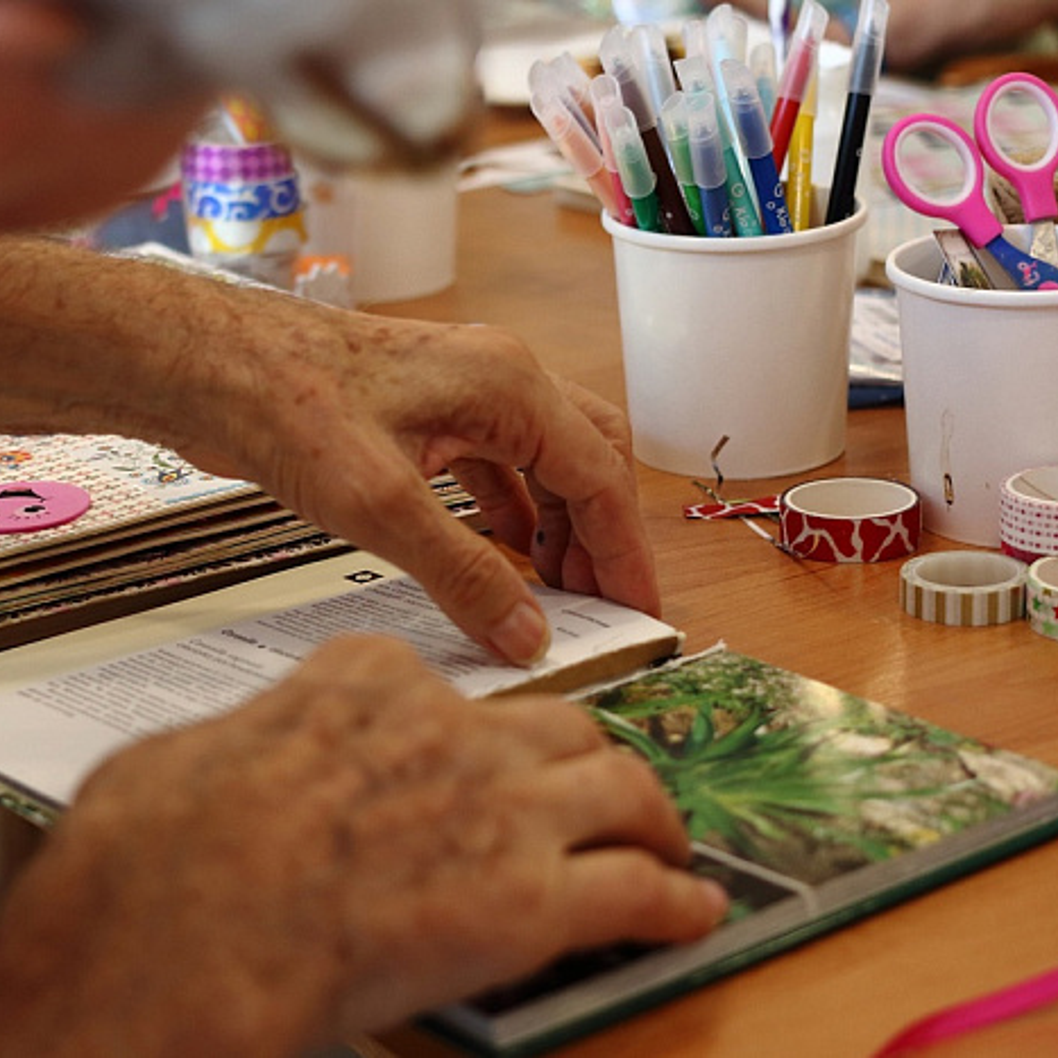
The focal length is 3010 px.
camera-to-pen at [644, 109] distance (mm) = 1020
